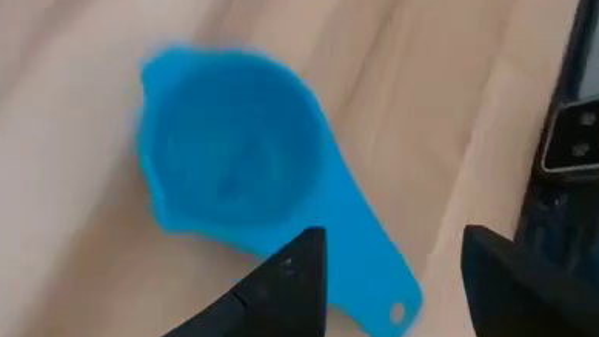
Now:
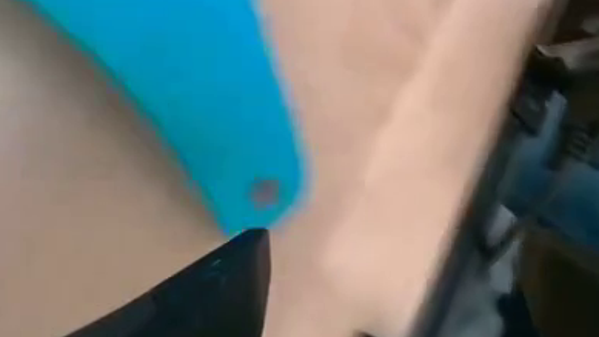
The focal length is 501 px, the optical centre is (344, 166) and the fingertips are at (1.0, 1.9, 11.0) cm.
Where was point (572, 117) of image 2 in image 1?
[572, 220]
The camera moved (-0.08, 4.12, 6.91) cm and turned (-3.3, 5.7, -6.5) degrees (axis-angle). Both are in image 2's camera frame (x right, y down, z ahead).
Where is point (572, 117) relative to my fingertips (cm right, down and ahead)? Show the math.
In image 1: (572, 220)
Lens distortion: small
With the camera's turn undone = (572, 220) rotated by (3.3, -5.7, 6.5) degrees = (508, 211)
Parallax in y = 211 - 117 = 94 px
Pixels from centre = 211 - 166 = 45 px
Depth = (focal length · move down - pixels from centre · move ahead) / parallax = (501 · 4.12 - 45 · 6.91) / 94 = (2064.12 - 310.95) / 94 = 1753.17 / 94 = 18.7 cm
Right of the camera = (x - centre x) · depth / focal length = (572 - 344) · 18.7 / 501 = 8.5 cm
Down from the camera = (y - centre y) · depth / focal length = (117 - 166) · 18.7 / 501 = -1.8 cm
From the fingertips = (right, down, depth) - fingertips = (8.5, -1.8, 18.7) - (1.0, 1.9, 11.0) = (7.5, -3.7, 7.7) cm
Between the fingers? no
